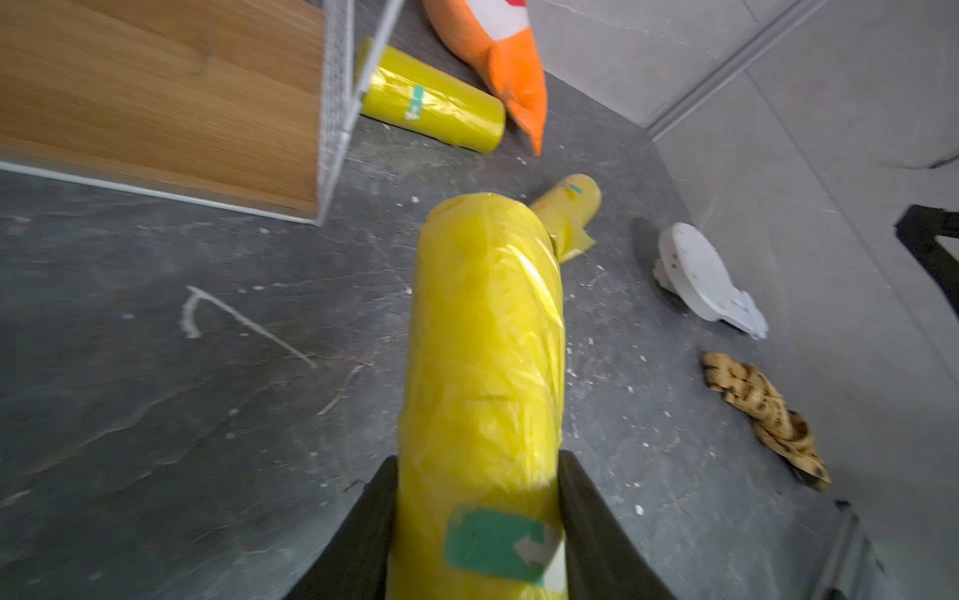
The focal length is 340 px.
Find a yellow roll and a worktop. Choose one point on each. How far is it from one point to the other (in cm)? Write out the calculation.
Yellow roll: pixel (482, 337), depth ≈ 8.3 cm
Worktop: pixel (156, 415), depth ≈ 14.1 cm
Difference across the image ≈ 14.2 cm
Depth difference = 14.1 − 8.3 = 5.8 cm
Straight-line distance = √(difference across the image² + depth difference²) = √(14.2² + 5.8²) = 15.3 cm
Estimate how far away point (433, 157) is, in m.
0.306
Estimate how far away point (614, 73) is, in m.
0.624
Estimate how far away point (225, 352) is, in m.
0.162
